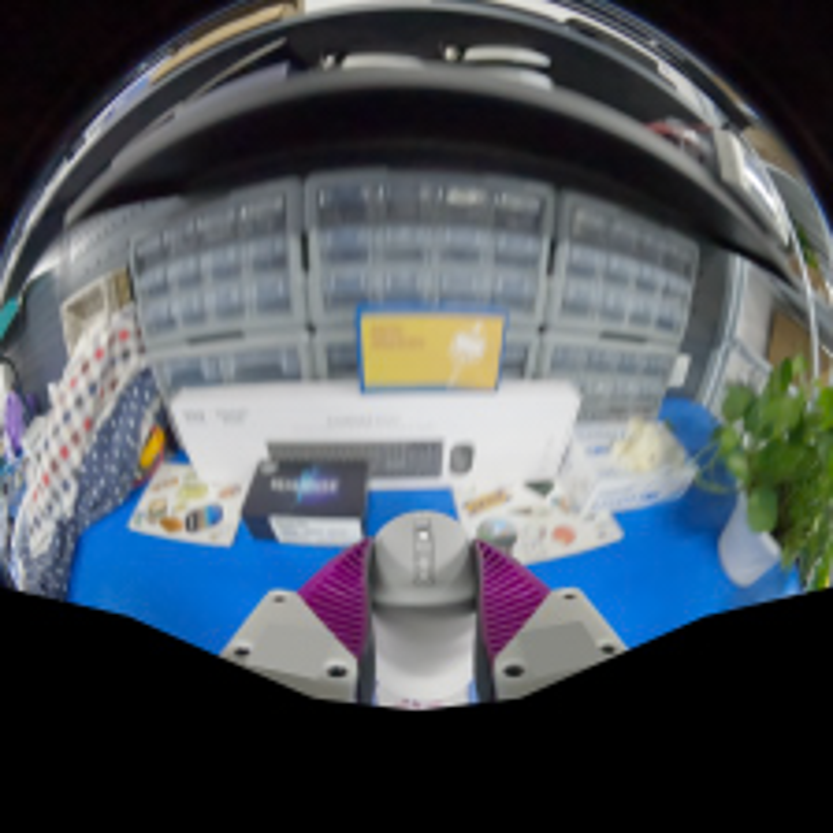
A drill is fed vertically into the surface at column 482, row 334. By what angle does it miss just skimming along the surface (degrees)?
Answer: 2
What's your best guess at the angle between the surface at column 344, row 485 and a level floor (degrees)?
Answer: 3
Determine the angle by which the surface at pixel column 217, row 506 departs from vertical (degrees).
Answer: 89
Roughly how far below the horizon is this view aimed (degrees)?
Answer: 33
